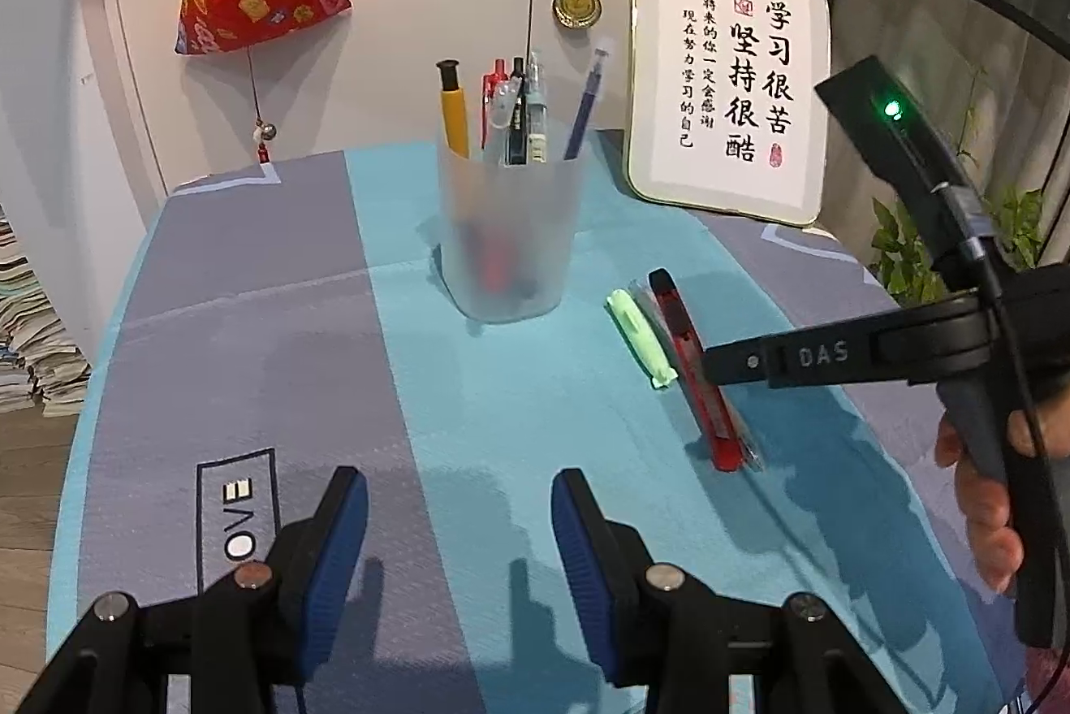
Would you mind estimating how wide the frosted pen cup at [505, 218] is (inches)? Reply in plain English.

A grasp on the frosted pen cup at [505, 218] requires a jaw opening of about 3in.

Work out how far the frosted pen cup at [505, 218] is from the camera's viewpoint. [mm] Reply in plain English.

The camera is separated from the frosted pen cup at [505, 218] by 223mm.

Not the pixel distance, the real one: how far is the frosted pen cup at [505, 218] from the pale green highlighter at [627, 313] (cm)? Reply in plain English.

The direct distance between the frosted pen cup at [505, 218] and the pale green highlighter at [627, 313] works out to 9cm.

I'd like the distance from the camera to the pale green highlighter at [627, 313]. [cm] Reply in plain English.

The pale green highlighter at [627, 313] has a depth from the camera of 26cm.

